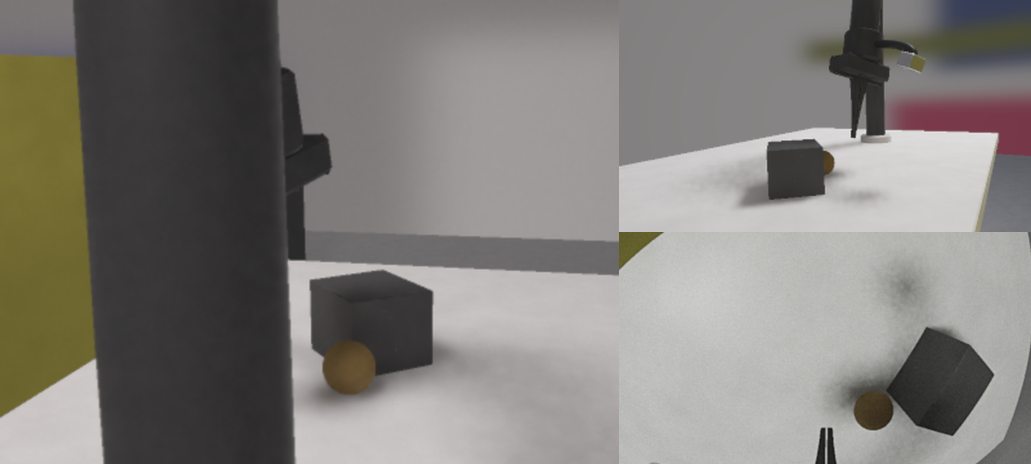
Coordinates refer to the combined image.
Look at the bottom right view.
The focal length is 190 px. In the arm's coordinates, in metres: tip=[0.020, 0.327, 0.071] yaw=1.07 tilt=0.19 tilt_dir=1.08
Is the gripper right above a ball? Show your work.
Ball: at (874, 410)
Going straight down, the gripper lands at: (816, 390)
Gap right in the image ~ 0.049 m
Gap up in the image ~ -0.007 m
Image right, in the arm's axes = (cos(yaw), sin(yaw)) = (cos(1.07), sin(1.07)) = (0.480, 0.877)
Image up, in the arm's axes = (-sin(yaw), cos(yaw)) = (-0.877, 0.480)
Move = gap right * image right + gap up * image up = 0.049 * (0.480, 0.877) + (-0.007) * (-0.877, 0.480) = (0.030, 0.040) m
New position = tip + move = (0.020, 0.327) + (0.030, 0.040) = (0.050, 0.367) m
Length of the move = sqrt(0.030**2 + 0.040**2) = 0.050 m
Lined up (within 0.02 m)? 0.050 >= 0.02, so no
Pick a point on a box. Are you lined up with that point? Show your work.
Box: at (940, 382)
Going straight down, the gripper lands at: (816, 390)
Gap right in the image ~ 0.102 m
Gap up in the image ~ 0.028 m
Image right, in the arm's axes = (cos(yaw), sin(yaw)) = (cos(1.07), sin(1.07)) = (0.480, 0.877)
Image up, in the arm's axes = (-sin(yaw), cos(yaw)) = (-0.877, 0.480)
Move = gap right * image right + gap up * image up = 0.102 * (0.480, 0.877) + 0.028 * (-0.877, 0.480) = (0.024, 0.103) m
New position = tip + move = (0.020, 0.327) + (0.024, 0.103) = (0.044, 0.430) m
Length of the move = sqrt(0.024**2 + 0.103**2) = 0.106 m
Lined up (within 0.02 m)? 0.106 >= 0.02, so no
